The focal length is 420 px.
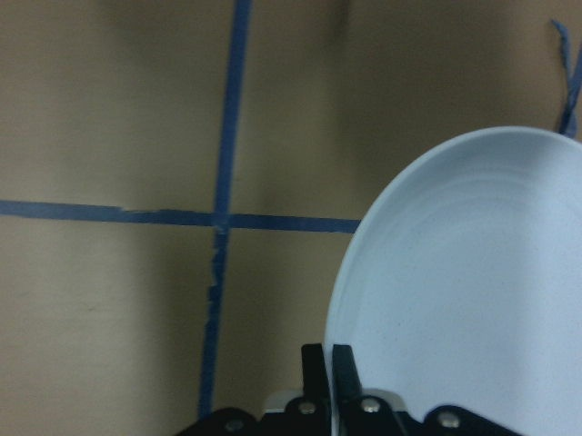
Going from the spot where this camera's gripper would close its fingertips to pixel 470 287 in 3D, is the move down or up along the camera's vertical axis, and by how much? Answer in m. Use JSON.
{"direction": "up", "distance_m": 0.025}

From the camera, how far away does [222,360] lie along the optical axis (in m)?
0.287

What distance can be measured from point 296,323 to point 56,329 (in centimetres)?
15.3

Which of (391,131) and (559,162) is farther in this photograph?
(391,131)

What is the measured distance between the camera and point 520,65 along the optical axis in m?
0.295

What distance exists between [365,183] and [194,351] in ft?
0.534

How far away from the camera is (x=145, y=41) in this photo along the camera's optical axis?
0.810 ft

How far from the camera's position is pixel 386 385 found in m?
0.188

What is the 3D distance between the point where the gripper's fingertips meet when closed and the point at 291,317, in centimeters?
12.9

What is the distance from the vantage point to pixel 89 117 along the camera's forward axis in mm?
249

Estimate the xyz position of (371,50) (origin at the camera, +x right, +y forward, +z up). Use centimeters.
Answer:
(5.0, 27.3, 10.9)

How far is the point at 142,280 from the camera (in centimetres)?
26.9

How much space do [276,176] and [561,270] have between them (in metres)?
0.167

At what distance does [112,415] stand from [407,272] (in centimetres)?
22.2

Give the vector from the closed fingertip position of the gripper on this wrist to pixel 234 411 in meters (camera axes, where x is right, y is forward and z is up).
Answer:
(-0.028, -0.052, 0.008)

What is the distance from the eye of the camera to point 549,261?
20.7cm

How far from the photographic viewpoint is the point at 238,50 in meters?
0.256

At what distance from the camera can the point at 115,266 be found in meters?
0.265

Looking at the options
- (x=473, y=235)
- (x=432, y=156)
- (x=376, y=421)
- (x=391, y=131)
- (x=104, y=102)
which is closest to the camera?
(x=376, y=421)

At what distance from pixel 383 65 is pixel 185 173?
0.481 feet

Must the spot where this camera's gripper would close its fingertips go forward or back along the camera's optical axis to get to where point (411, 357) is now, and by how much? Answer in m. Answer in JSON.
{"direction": "forward", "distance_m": 0.034}

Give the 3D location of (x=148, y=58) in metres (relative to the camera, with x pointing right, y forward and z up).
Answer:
(-0.087, 0.249, 0.094)

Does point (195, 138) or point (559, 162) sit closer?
point (559, 162)

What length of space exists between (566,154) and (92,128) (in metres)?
0.254

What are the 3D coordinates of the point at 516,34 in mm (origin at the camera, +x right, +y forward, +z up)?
(154, 291, 127)

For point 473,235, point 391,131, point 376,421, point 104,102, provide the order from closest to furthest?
point 376,421 < point 473,235 < point 104,102 < point 391,131

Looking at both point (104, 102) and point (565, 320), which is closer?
point (565, 320)
